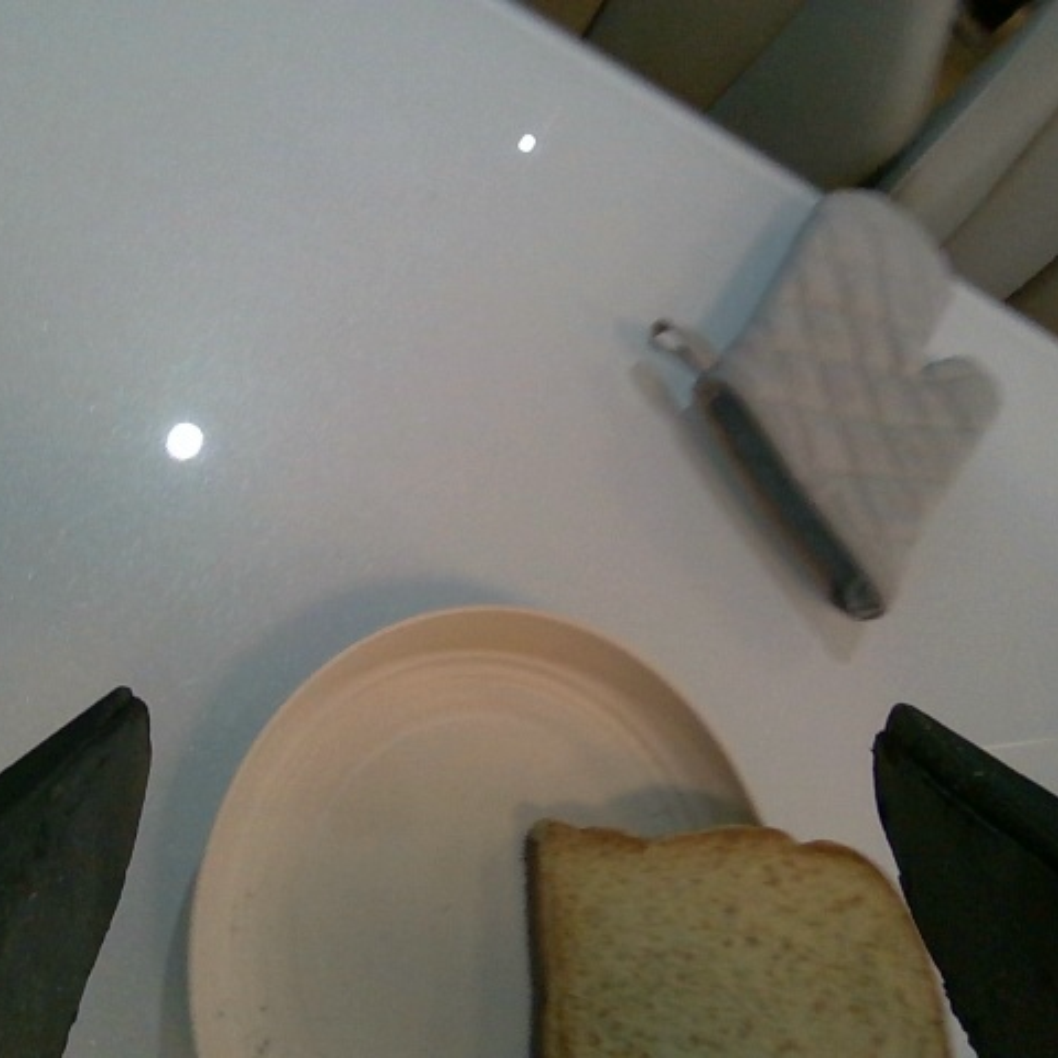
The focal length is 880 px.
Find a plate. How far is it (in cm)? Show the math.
Pixel: (384, 794)
Opposite edges: (276, 714), (528, 964)
Apparent size = √((528 - 276)² + (964 - 714)²) = 355 px
Real size ≈ 12.2 cm
Depth = focal length · real size / apparent size = 880 · 12.2 / 355 = 30.2 cm
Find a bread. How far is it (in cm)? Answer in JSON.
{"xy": [728, 951], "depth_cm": 28.4}
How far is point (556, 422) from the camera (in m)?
0.415
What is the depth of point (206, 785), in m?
0.291
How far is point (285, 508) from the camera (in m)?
0.348
